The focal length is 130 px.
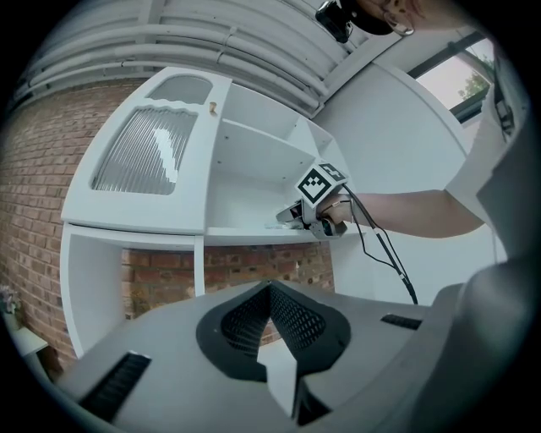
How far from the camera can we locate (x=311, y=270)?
723mm

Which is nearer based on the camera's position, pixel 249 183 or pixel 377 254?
pixel 249 183

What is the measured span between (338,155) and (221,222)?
30.14 inches

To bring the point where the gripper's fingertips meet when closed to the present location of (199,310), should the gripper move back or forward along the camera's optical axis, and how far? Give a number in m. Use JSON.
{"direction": "back", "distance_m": 0.051}

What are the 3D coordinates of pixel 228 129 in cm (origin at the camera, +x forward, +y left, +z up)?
(33.5, 12.9, 26.3)

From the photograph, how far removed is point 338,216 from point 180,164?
0.34 meters

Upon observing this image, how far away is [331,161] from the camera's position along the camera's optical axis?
0.73 meters

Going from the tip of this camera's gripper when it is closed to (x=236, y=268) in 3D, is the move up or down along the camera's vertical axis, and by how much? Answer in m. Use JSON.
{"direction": "down", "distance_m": 0.170}

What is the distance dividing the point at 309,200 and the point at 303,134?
20.19 inches

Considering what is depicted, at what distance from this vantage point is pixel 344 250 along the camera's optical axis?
65.4 centimetres

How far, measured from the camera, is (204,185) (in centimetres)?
21.6

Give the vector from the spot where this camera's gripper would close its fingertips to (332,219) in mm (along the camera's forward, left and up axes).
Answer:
(151, -126, 46)

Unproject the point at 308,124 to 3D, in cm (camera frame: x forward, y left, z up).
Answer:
(62.2, -21.7, 52.2)

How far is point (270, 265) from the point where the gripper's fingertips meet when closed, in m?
0.52

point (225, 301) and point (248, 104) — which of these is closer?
point (225, 301)

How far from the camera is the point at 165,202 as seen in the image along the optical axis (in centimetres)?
17.5

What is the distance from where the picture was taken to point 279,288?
9.2 cm

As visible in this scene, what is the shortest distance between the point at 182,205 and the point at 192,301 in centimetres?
17.1

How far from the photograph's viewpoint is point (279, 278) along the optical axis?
599 mm

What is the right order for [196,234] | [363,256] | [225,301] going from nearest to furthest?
1. [225,301]
2. [196,234]
3. [363,256]

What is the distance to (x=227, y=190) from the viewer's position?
51.2 centimetres

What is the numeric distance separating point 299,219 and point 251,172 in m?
0.36

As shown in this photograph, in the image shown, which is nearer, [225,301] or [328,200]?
[225,301]

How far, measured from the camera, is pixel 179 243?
0.18 m

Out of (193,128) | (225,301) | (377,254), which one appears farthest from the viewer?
(377,254)

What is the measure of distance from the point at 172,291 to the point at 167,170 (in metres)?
0.43

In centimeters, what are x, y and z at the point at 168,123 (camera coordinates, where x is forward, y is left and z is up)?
(21.3, 24.1, 21.8)
